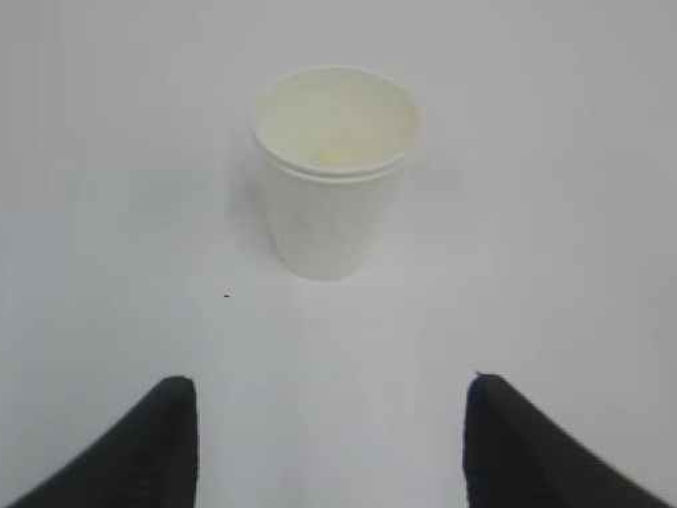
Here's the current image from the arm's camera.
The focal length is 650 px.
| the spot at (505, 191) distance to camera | 38.7 centimetres. |
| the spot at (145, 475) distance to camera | 8.9 centimetres. |
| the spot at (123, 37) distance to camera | 45.1 centimetres. |
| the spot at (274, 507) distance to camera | 26.1 centimetres. |
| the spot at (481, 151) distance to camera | 40.7 centimetres. |
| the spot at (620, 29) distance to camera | 50.3 centimetres. |
